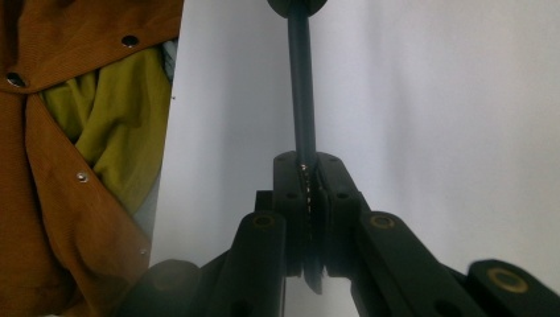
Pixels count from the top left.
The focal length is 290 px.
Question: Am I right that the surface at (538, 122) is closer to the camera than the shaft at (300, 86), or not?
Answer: no

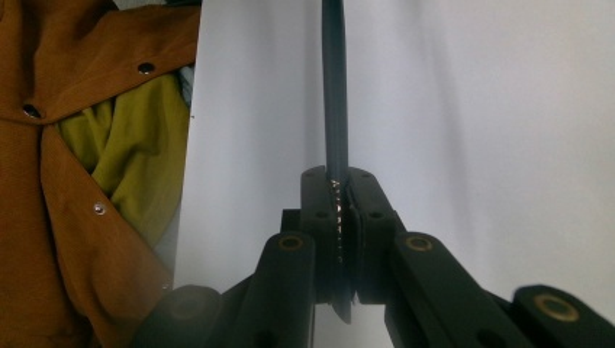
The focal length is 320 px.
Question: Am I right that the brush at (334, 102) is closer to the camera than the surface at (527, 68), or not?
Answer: yes

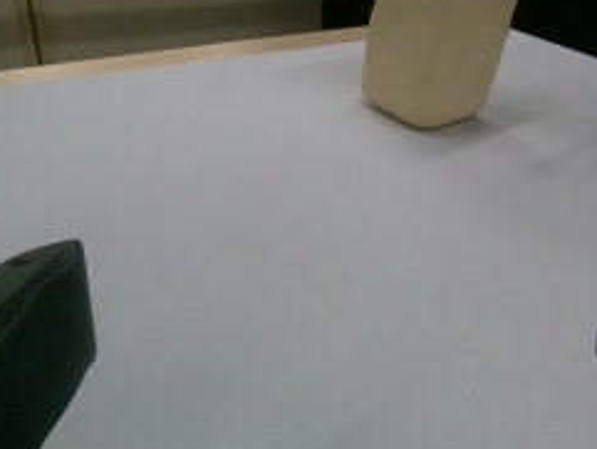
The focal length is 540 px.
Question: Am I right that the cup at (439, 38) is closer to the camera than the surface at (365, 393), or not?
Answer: no

